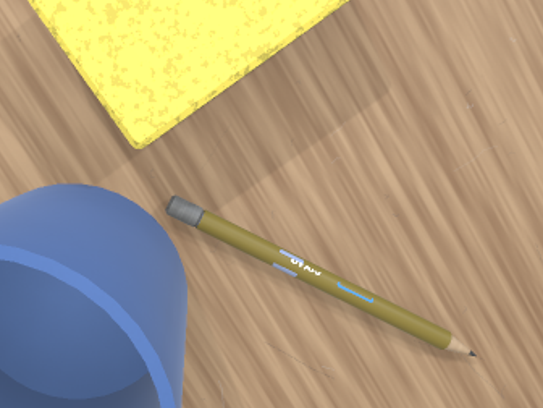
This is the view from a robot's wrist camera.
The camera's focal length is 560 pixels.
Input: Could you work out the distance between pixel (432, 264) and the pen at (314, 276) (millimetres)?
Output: Roughly 45 millimetres in a straight line.
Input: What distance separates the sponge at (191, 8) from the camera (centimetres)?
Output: 16.2 centimetres.
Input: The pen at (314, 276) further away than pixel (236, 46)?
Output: Yes
